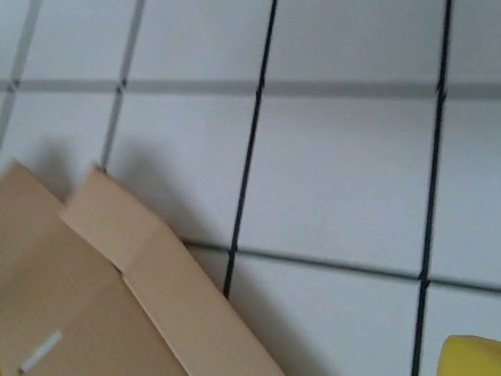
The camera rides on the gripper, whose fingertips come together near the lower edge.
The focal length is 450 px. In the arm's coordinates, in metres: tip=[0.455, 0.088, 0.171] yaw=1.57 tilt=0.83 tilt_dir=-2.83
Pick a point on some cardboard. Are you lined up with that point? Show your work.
Cardboard: at (133, 367)
Where the gripper would land if lowered vertically: (311, 351)
Gap right in the picture ≈ -0.103 m
Gap up in the picture ≈ -0.007 m
Picture right, in the arm's axes = (cos(yaw), sin(yaw)) = (cos(1.57), sin(1.57)) = (0.001, 1.000)
Picture up, in the arm's axes = (-sin(yaw), cos(yaw)) = (-1.000, 0.001)
Move = gap right × picture right + gap up × picture up = -0.103 × (0.001, 1.000) + (-0.007) × (-1.000, 0.001) = (0.007, -0.103) m
Target = tip + move = (0.455, 0.088) + (0.007, -0.103) = (0.462, -0.015) m
Length of the move = √(0.007² + (-0.103)²) = 0.103 m
Lined up (within 0.02 m)? 0.103 ≥ 0.02, so no
